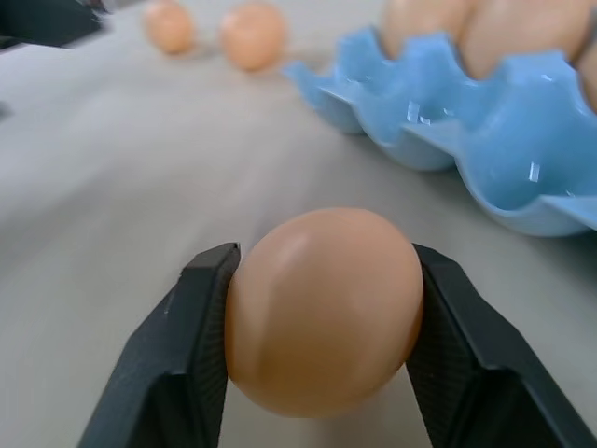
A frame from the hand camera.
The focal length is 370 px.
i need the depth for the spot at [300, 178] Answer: 165 millimetres
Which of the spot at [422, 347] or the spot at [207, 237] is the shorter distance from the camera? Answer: the spot at [422, 347]
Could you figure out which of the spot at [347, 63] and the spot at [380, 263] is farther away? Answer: the spot at [347, 63]
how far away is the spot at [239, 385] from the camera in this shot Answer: 73 millimetres
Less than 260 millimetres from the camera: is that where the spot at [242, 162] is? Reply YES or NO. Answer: YES
